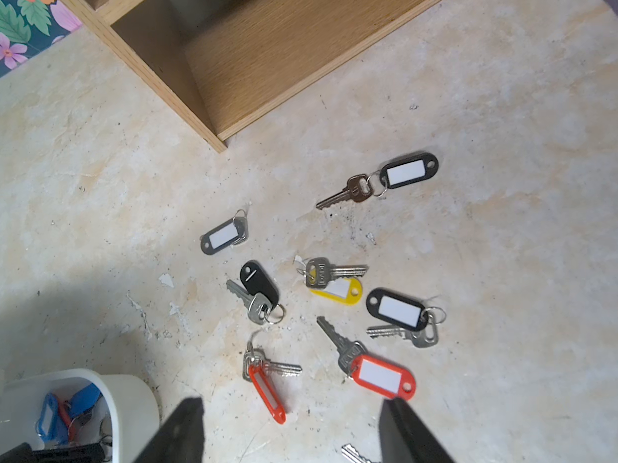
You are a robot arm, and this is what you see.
Operator: Estimate depth: the black tag seen at (254, 279).
[A] 17.6 centimetres [B] 10.0 centimetres [C] 31.1 centimetres
Robot: C
Operator: How far apart are the fingertips and the key seen at (358, 190)?
[A] 5.0 centimetres [B] 8.4 centimetres [C] 23.4 centimetres [D] 14.0 centimetres
Robot: C
Operator: In which lateral direction, left or right, does the black tag seen at (254, 279) sit relative to the gripper?
[A] right [B] left
Robot: B
